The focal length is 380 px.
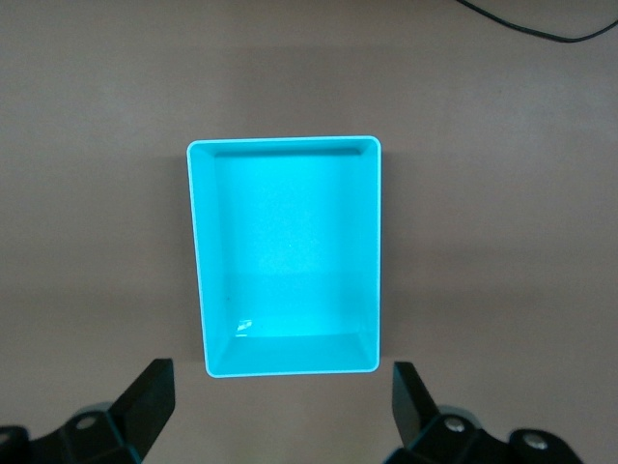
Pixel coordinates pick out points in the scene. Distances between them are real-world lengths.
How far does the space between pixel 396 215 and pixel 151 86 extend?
0.413m

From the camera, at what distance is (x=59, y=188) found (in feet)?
1.858

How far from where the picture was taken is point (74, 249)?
22.97 inches

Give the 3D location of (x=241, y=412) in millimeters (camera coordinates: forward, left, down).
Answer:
(638, 119, 307)

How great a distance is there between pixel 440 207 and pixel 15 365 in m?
0.740

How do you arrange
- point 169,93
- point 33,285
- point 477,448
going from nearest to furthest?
1. point 477,448
2. point 169,93
3. point 33,285

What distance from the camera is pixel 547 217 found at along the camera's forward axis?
58.7 centimetres

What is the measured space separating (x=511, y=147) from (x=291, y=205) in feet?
1.142

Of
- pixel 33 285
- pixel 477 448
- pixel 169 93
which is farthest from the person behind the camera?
pixel 33 285

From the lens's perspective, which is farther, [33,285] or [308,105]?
[33,285]

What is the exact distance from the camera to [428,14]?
533 mm

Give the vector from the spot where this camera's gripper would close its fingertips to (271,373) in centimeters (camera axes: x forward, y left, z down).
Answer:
(35.1, 4.4, 13.3)

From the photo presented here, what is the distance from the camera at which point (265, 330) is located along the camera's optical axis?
0.612 meters

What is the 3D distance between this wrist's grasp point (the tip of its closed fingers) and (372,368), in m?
0.385

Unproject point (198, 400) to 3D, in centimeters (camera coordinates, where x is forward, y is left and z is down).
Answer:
(63.3, 19.2, 28.5)

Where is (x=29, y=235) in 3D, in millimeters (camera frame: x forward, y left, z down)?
(578, 440, 3)

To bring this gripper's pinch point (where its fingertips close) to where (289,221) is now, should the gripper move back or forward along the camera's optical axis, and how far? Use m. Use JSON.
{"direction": "forward", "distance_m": 0.417}

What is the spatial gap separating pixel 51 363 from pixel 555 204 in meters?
0.859

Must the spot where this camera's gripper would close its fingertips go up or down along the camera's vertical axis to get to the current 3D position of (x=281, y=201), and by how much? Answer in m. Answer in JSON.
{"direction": "up", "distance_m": 0.109}

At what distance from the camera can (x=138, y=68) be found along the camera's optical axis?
53.8cm

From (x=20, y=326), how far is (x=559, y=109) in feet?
3.000

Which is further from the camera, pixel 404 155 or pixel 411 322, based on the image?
pixel 411 322

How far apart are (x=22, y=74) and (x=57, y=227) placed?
0.739 ft

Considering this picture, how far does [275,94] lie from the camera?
0.548 metres

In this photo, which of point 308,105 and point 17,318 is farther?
point 17,318

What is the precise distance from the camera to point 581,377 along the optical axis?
0.636m

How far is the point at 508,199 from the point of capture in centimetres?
58.1
